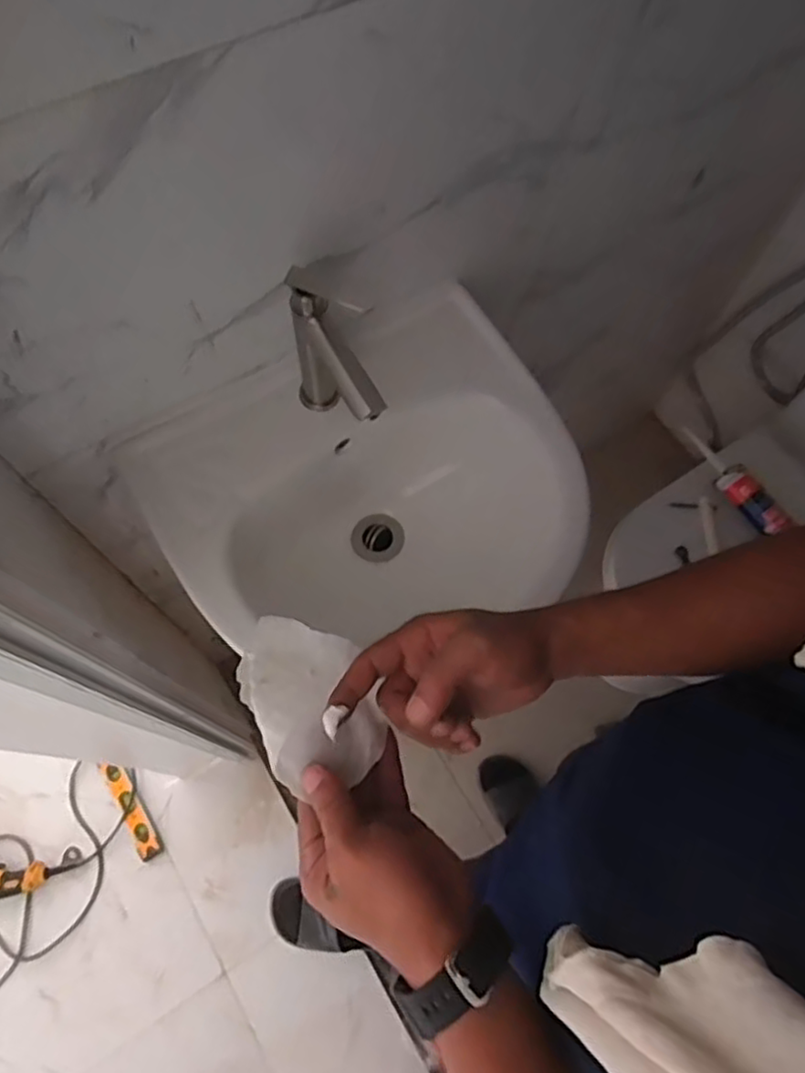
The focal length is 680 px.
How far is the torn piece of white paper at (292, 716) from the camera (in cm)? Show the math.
Edge pixels: (281, 617), (347, 788)
Actual size ~ 11.7 cm
Apparent size = sqrt((347 - 281)**2 + (788 - 617)**2) = 183 px
Distance from the camera = focal length * actual size / apparent size = 680 * 11.7 / 183 = 43.5 cm
